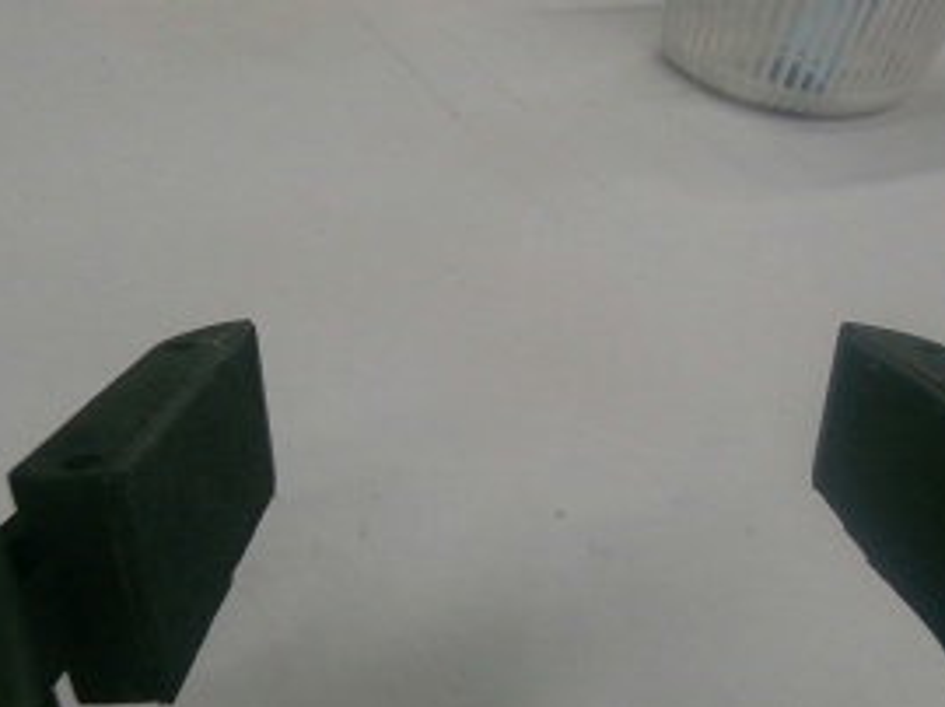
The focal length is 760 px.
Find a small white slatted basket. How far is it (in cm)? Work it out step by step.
Location: (803, 57)
Endpoints: (670, 57), (932, 57)
Size in the image = 932 - 670 = 262 px
Actual size ≈ 11.3 cm
Distance = focal length · actual size / size in the image = 760 · 11.3 / 262 = 32.8 cm
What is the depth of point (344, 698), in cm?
13.1
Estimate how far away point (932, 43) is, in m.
0.322
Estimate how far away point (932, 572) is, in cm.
8.7
